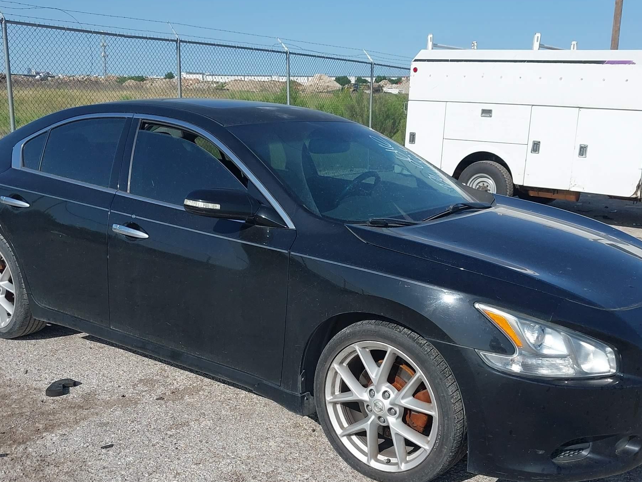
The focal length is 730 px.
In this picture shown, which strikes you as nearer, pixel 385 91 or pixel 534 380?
pixel 534 380

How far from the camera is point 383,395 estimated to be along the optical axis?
3248mm

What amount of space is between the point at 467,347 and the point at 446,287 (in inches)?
10.5

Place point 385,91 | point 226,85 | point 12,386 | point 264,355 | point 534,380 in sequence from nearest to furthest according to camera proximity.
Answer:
point 534,380 < point 264,355 < point 12,386 < point 226,85 < point 385,91

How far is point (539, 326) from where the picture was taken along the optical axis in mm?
2915

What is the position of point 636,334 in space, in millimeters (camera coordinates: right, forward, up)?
(1285, 2954, -382)

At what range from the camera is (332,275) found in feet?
11.0

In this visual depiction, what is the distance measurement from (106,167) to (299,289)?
1.60 meters

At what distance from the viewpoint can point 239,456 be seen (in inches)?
139

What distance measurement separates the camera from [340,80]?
56.3 ft

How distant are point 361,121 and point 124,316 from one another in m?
13.4

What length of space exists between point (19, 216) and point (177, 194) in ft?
4.29

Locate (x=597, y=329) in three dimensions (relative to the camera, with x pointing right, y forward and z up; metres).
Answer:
(1.11, 2.90, -0.35)

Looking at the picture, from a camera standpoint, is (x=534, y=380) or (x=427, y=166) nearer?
(x=534, y=380)

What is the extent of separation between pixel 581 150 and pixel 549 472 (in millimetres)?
8315

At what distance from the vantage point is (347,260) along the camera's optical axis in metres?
3.31

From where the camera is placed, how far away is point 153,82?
42.3 ft

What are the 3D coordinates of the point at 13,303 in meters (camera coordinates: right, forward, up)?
(-2.06, 4.94, -0.42)

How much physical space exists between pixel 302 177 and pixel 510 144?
25.8 feet

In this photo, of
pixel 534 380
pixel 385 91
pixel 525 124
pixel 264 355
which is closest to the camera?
pixel 534 380

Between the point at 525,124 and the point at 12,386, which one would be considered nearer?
the point at 12,386

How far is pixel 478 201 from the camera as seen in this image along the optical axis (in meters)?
4.41

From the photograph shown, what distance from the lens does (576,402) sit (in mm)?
2846
